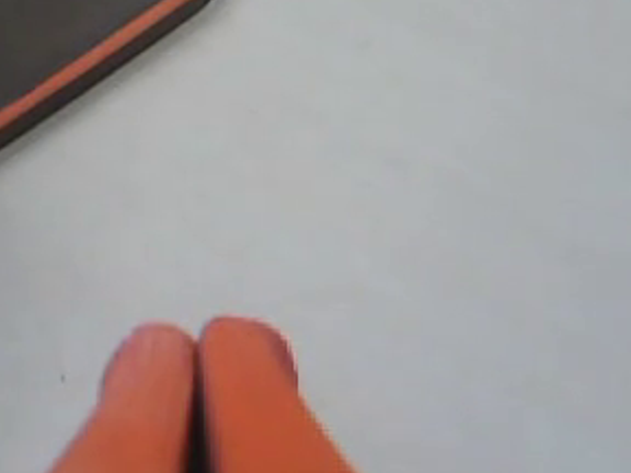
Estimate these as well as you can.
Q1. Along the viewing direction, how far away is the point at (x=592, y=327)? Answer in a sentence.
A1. The scene depth at the point at (x=592, y=327) is 501 mm.

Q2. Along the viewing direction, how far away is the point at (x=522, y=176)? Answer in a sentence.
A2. The scene depth at the point at (x=522, y=176) is 502 mm.

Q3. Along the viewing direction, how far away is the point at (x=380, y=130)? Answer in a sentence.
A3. The scene depth at the point at (x=380, y=130) is 479 mm.

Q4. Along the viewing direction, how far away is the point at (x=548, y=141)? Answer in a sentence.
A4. The scene depth at the point at (x=548, y=141) is 510 mm.

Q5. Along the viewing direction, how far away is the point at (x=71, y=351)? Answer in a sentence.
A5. The scene depth at the point at (x=71, y=351) is 414 mm.

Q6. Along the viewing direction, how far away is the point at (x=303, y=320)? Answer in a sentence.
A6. The scene depth at the point at (x=303, y=320) is 451 mm.

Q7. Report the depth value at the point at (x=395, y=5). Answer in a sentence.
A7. The camera sees the point at (x=395, y=5) at a depth of 493 mm.

